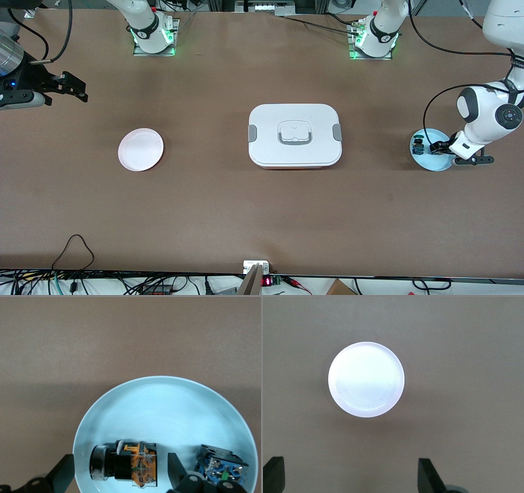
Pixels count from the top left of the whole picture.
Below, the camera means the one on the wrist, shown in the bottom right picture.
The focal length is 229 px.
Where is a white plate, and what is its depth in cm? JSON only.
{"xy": [365, 380], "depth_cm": 56.1}
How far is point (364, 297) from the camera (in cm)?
53.9
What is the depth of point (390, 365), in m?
0.553
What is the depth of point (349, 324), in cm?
54.9
